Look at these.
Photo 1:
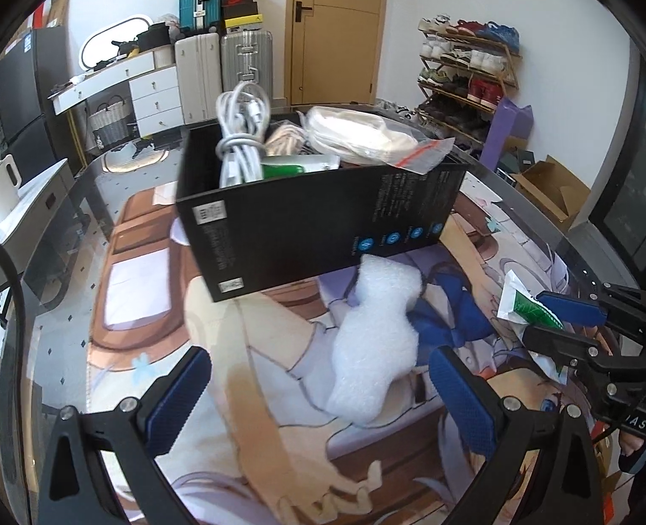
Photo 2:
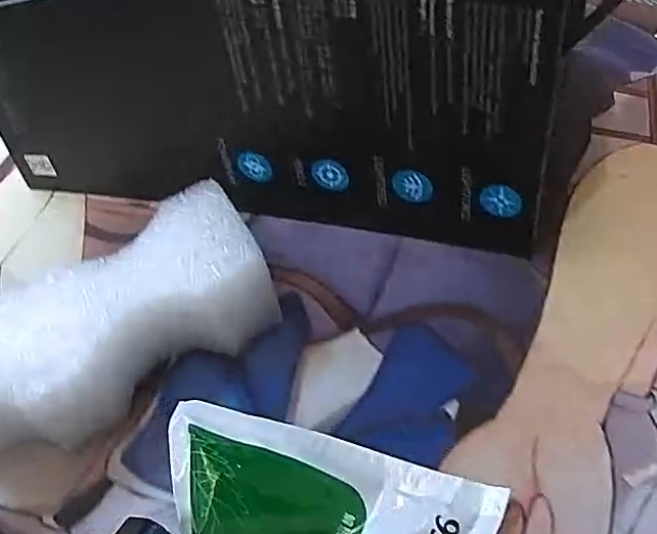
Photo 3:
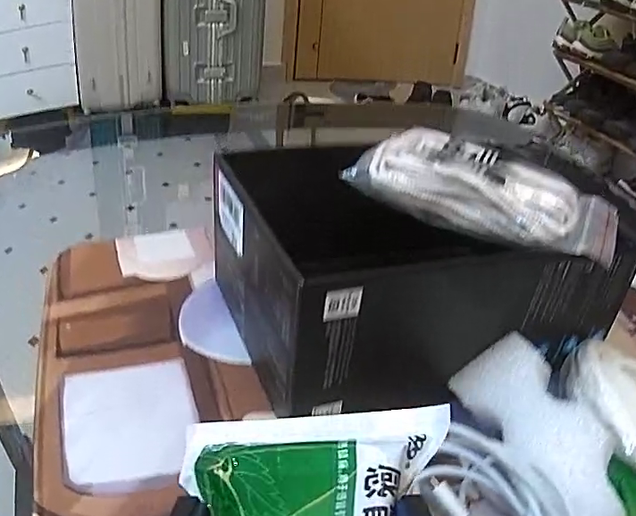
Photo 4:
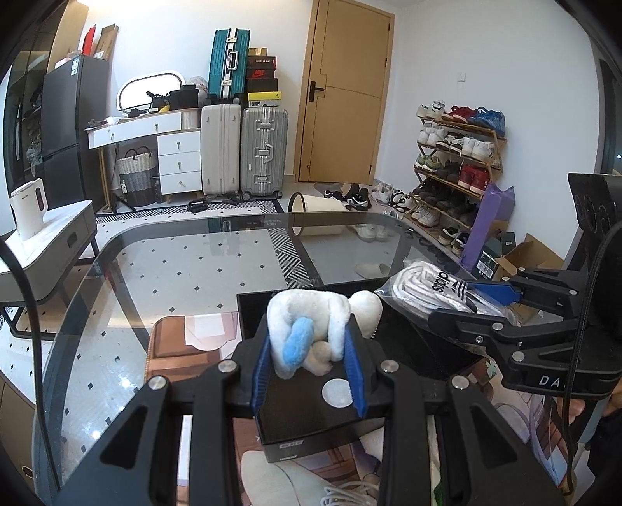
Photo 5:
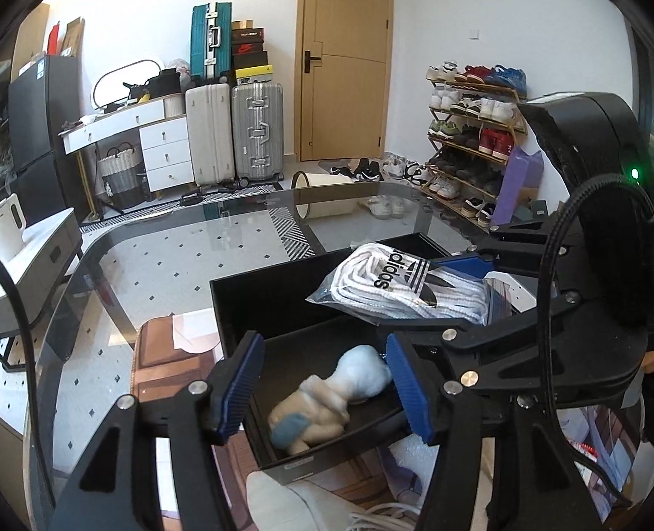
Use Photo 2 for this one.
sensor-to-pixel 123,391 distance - 5.3 inches
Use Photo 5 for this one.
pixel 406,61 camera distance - 69.6 inches
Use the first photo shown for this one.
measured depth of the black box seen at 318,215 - 5.3 inches
